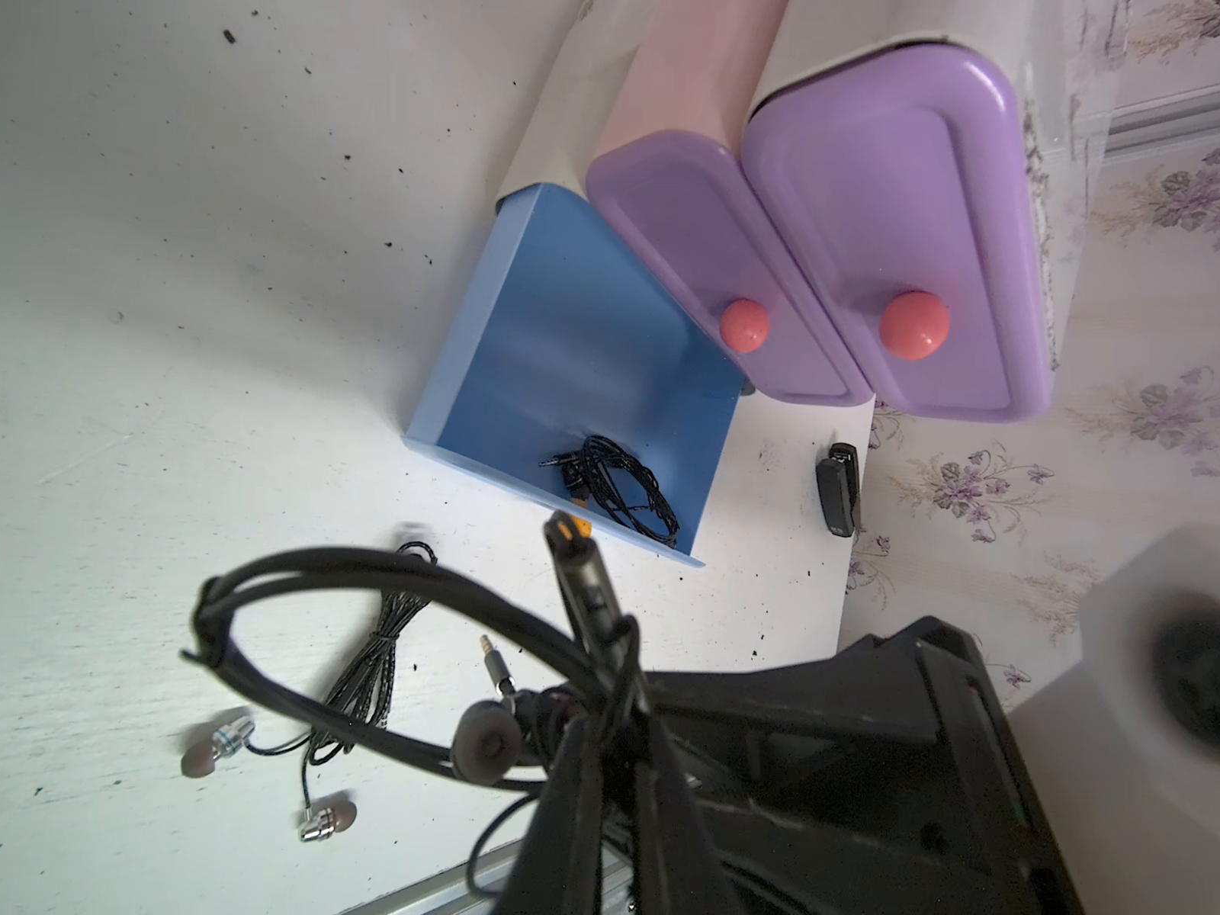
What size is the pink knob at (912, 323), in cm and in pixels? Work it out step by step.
Physical span ≈ 2.3 cm
Edge pixels: (891, 302), (937, 348)
Apparent span = √((937 − 891)² + (348 − 302)²) = 65 px
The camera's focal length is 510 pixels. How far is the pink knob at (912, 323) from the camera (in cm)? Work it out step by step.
Depth = focal length × physical span / apparent span = 510 × 2.3 / 65 = 18.0 cm
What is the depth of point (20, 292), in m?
0.163
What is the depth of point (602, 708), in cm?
8.8
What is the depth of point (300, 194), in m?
0.214
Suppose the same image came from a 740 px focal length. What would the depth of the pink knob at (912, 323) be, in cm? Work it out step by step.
Depth = focal length × physical span / apparent span = 740 × 2.3 / 65 = 26.2 cm
